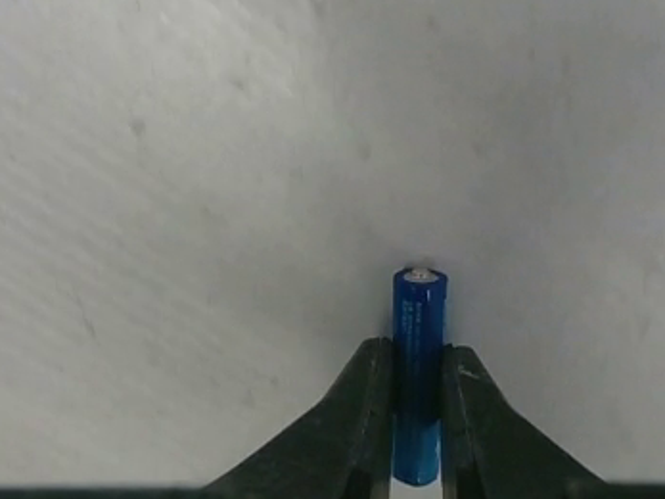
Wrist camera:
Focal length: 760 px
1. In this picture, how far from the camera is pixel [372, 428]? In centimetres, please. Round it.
10
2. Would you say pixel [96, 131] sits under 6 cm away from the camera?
No
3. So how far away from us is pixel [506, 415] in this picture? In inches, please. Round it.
4
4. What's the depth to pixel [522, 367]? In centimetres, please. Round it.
15
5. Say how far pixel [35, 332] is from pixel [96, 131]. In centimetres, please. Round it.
5
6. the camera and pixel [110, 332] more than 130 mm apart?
Yes
